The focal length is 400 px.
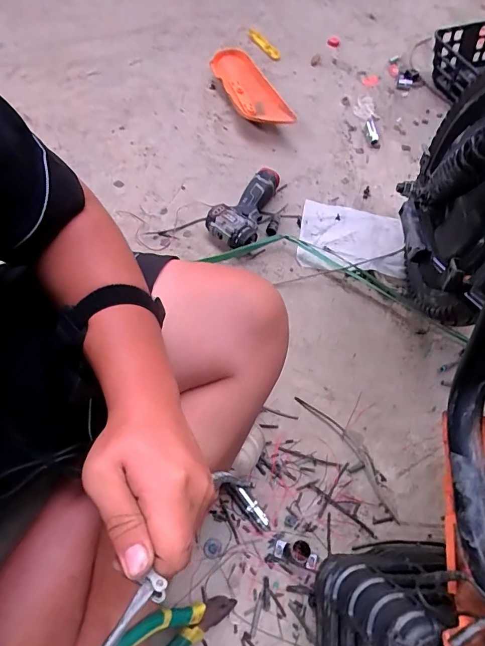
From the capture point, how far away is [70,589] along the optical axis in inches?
16.61

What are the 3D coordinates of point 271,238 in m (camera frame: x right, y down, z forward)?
(0.058, -0.166, 0.779)

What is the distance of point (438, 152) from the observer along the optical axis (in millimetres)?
735

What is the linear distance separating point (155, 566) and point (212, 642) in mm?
408

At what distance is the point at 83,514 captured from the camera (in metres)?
0.459

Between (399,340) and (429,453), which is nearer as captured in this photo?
(429,453)

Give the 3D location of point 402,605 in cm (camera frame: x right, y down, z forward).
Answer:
(16.1, 28.4, 39.9)

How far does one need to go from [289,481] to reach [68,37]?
4.216ft

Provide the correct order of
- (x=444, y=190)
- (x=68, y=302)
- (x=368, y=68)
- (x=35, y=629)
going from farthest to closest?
1. (x=368, y=68)
2. (x=444, y=190)
3. (x=35, y=629)
4. (x=68, y=302)

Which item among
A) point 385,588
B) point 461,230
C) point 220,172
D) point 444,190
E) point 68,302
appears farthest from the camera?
point 220,172

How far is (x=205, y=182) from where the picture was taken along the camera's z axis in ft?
2.815

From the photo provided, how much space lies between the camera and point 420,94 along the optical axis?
964mm

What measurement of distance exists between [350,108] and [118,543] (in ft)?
3.324

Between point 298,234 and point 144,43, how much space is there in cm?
71.4

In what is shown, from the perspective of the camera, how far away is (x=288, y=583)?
1.807ft

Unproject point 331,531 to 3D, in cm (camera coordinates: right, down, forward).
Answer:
(13.2, 31.0, 58.8)

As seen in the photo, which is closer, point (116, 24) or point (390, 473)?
point (390, 473)

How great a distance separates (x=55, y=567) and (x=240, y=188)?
0.729m

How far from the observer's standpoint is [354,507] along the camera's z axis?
60.2cm

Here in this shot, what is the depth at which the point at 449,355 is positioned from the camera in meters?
0.724

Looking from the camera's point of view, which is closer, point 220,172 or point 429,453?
point 429,453

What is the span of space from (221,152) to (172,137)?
5.00 inches

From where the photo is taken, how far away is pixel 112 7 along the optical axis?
1.142 metres
